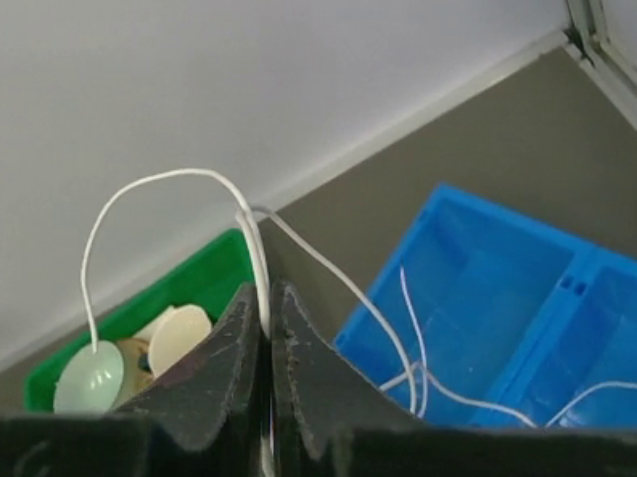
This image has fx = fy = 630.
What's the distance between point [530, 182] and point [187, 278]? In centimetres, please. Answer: around 42.3cm
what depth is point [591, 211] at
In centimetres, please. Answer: around 63.3cm
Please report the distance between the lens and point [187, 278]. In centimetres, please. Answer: around 79.7cm
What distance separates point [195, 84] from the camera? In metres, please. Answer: around 0.685m
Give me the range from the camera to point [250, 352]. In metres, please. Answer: around 0.101m
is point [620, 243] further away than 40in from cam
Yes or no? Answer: no
